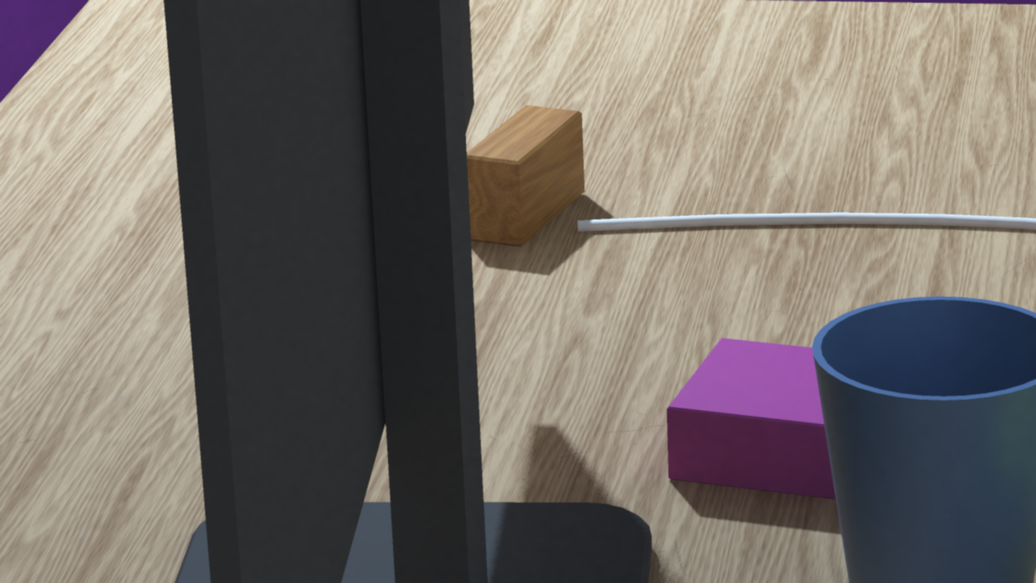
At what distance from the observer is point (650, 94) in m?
1.826

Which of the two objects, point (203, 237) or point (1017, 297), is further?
point (1017, 297)

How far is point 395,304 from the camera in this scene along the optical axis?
47.78 inches

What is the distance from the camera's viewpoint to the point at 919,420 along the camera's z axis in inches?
49.10

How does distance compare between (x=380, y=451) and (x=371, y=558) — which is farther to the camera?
(x=380, y=451)

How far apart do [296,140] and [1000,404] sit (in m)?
0.307

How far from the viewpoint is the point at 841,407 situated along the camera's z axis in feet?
4.153

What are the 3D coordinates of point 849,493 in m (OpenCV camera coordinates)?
(0.114, 0.069, 1.283)

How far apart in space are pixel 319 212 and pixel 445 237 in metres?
0.114

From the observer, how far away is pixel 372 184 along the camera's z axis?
1.198 meters

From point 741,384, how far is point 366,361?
0.269 meters

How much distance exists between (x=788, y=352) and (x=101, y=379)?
0.288 metres

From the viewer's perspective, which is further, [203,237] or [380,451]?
[380,451]

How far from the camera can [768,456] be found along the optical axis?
1.405 meters

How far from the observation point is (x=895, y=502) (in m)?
1.268

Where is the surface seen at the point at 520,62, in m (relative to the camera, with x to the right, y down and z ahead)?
(0.001, -0.115, 1.877)

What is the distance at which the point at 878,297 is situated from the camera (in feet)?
5.183

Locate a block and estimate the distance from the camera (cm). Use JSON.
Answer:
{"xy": [525, 174], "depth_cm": 163.9}
